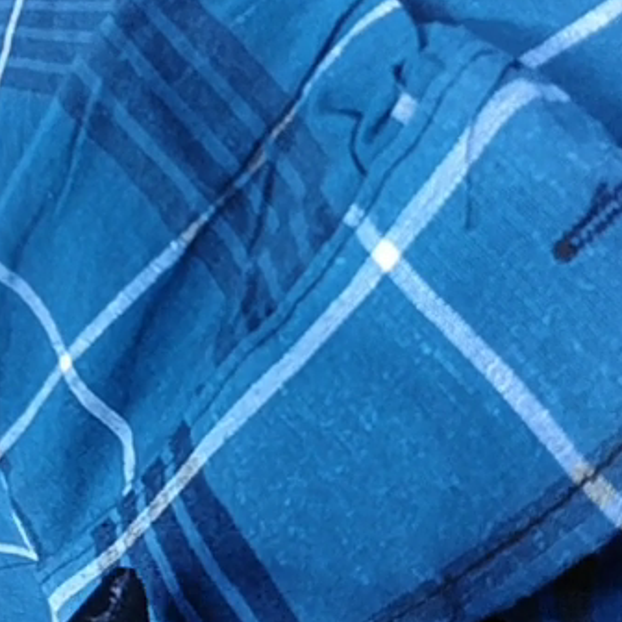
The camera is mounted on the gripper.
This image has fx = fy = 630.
alignment offset from the gripper's centerline to the blue patterned garment at (x=324, y=206) (centimeters) ... 1 right, 6 up
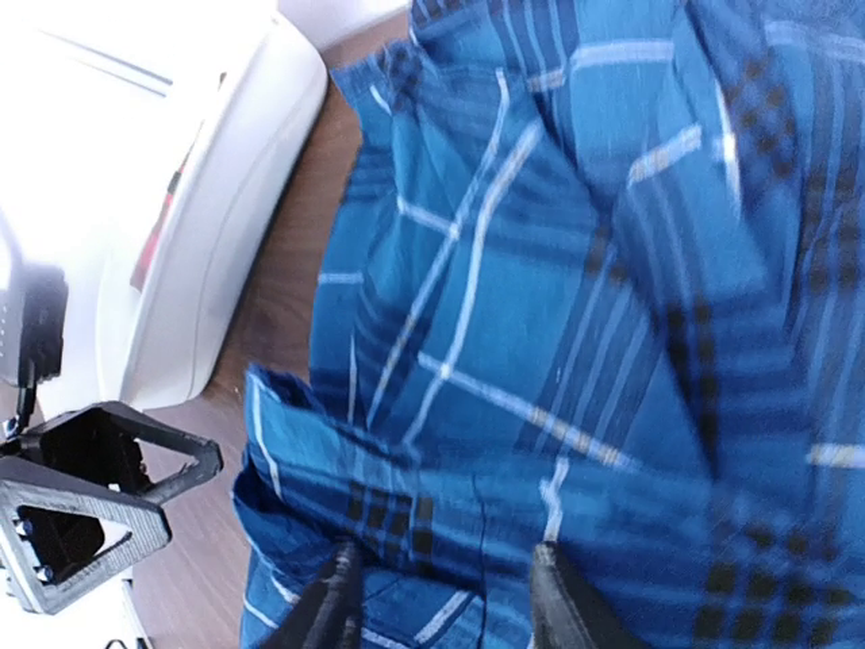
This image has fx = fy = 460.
alignment offset from the gripper's centerline to the cloth at (x=589, y=311) (centimeters) ... 4 right, 4 up
